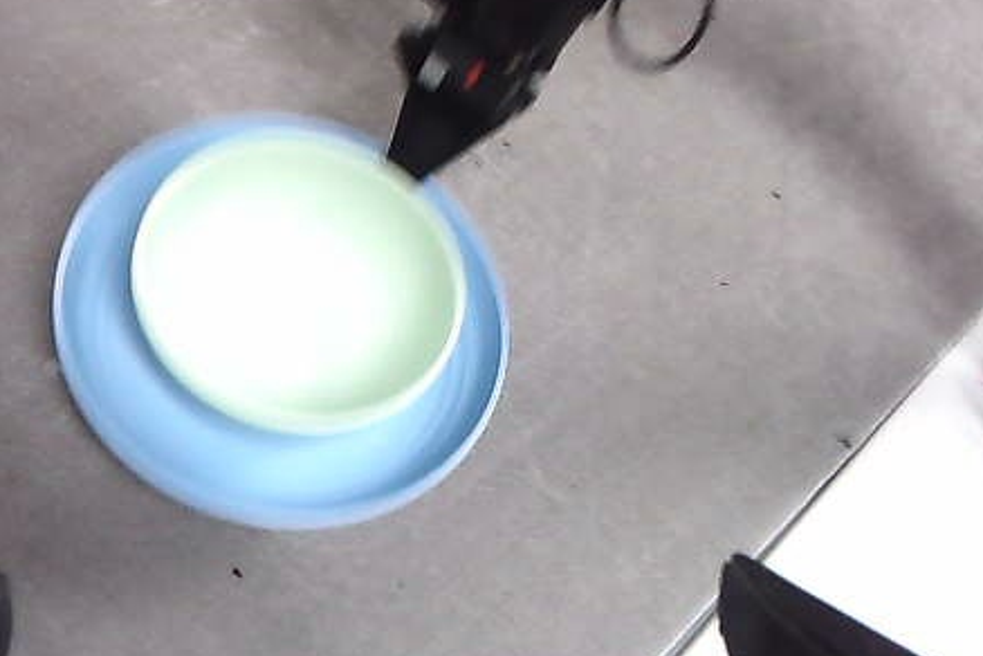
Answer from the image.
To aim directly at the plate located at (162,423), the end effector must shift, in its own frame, down.
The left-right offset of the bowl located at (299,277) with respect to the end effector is 3.3 centimeters to the left.
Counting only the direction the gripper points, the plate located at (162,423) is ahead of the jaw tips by 30.1 centimeters.
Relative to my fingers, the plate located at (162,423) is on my left.
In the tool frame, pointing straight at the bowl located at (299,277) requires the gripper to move down.
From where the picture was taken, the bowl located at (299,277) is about 46.5 centimeters away.
